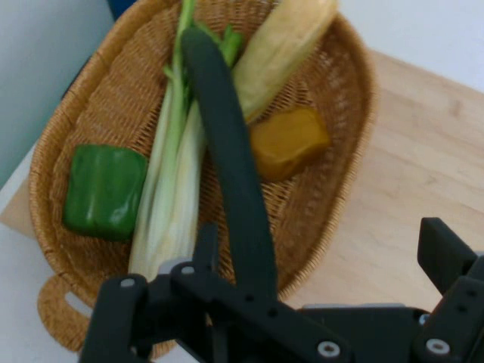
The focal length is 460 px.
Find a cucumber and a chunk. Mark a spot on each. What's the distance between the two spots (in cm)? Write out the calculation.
Cucumber: at (231, 166), depth ≈ 36.9 cm
Chunk: at (289, 141), depth ≈ 42.5 cm
Difference across the image ≈ 5.9 cm
Depth difference = 42.5 − 36.9 = 5.6 cm
Distance = √(difference across the image² + depth difference²) = √(5.9² + 5.6²) = 8.1 cm
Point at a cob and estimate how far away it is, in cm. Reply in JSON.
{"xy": [280, 49], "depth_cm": 42.7}
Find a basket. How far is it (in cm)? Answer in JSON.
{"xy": [113, 82], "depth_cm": 45.9}
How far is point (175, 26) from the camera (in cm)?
49.2
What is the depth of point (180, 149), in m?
0.430
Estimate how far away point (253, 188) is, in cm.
35.8
